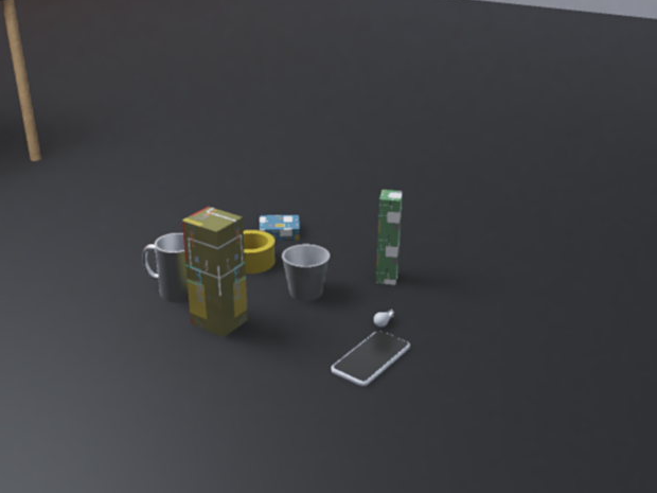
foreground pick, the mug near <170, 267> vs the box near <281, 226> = The mug
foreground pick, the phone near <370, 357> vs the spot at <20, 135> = The phone near <370, 357>
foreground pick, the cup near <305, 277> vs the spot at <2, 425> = The spot at <2, 425>
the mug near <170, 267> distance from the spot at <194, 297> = 0.10 meters
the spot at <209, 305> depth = 1.31 meters
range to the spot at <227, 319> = 1.31 meters
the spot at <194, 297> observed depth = 1.32 meters
